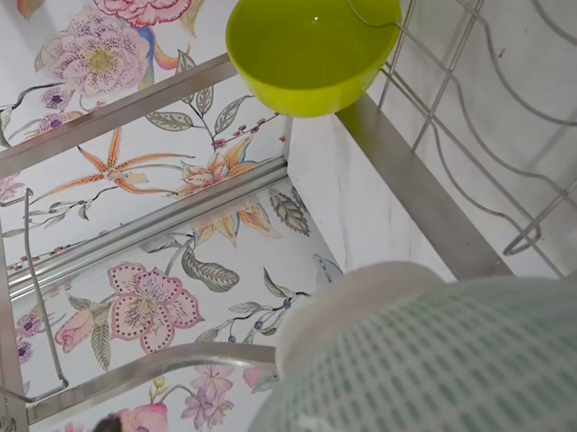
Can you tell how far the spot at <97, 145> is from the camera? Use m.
Approx. 0.570 metres.
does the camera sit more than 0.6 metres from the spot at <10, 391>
No.
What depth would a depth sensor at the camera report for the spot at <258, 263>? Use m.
Approx. 0.778 metres.
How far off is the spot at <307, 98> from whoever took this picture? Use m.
Approx. 0.283 metres.
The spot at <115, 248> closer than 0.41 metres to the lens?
No.
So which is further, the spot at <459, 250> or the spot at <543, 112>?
The spot at <459, 250>.
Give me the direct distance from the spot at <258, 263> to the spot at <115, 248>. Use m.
Approx. 0.251 metres.
